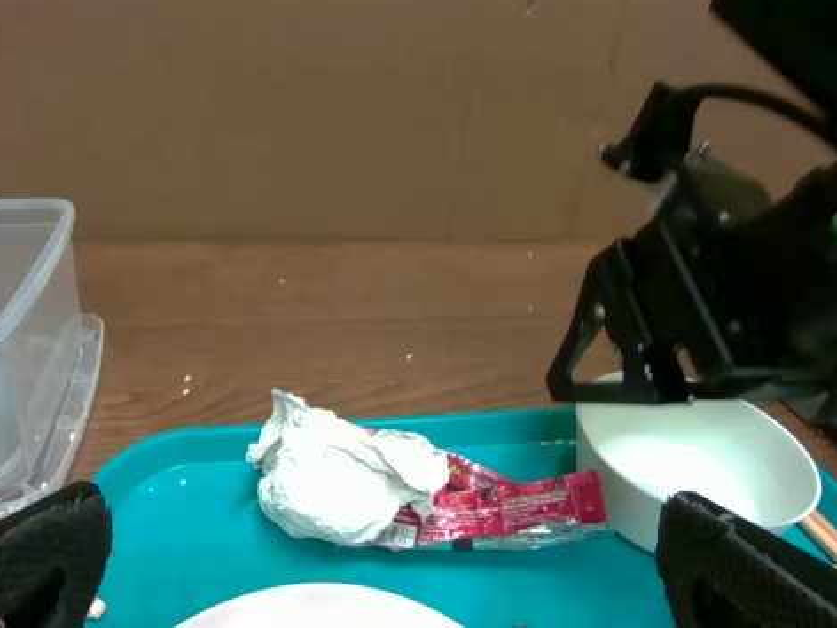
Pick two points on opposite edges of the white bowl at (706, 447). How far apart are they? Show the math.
Real span ≈ 11.1 cm
Edges: (602, 477), (819, 474)
Apparent span = √((819 − 602)² + (477 − 474)²) = 217 px
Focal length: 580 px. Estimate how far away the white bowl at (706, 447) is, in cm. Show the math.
Depth = focal length × real span ÷ apparent span = 580 × 11.1 ÷ 217 = 29.7 cm
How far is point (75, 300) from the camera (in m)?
0.394
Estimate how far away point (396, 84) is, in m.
0.550
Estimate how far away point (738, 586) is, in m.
0.075
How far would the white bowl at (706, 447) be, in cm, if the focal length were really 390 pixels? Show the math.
Depth = focal length × real span ÷ apparent span = 390 × 11.1 ÷ 217 = 19.9 cm
